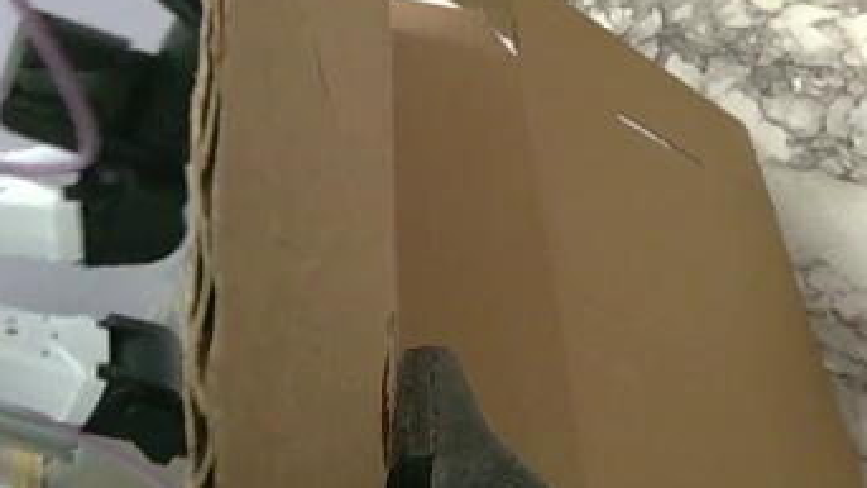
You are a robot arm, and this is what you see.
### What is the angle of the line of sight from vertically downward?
54 degrees.

